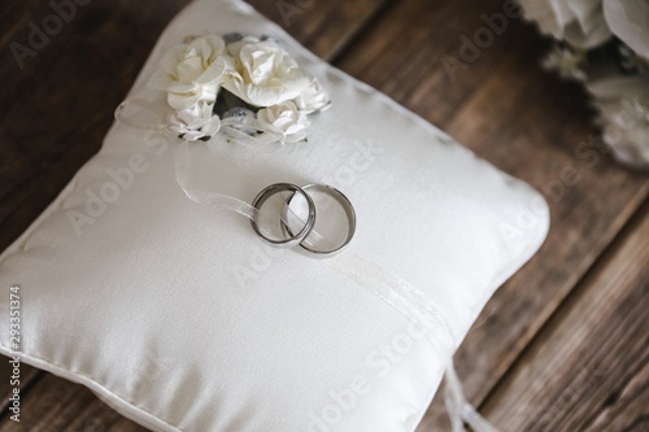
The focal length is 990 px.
how wide the plain wedding band located at x=343, y=205 is?
(1) 0.006 metres
(2) 0.022 metres
(3) 0.011 metres
(4) 0.003 metres

(2) 0.022 metres

how wide the white fabric rose located at x=264, y=73 is in meters?

0.023 metres

Estimate depth: the white flower bouquet located at x=238, y=90.
(1) 0.122 metres
(2) 0.189 metres
(3) 0.295 metres

(3) 0.295 metres

Next, the distance between the pair of wedding rings located at x=304, y=223 and the white fabric rose located at x=264, y=73.
(1) 0.047 metres
(2) 0.025 metres

(1) 0.047 metres

From the camera, how far is the plain wedding band located at x=343, y=205?
(1) 0.146 metres
(2) 0.301 metres

(2) 0.301 metres

I'm curious how long the pair of wedding rings is.
(1) 0.145 metres
(2) 0.087 metres
(3) 0.052 metres
(4) 0.031 metres

(4) 0.031 metres

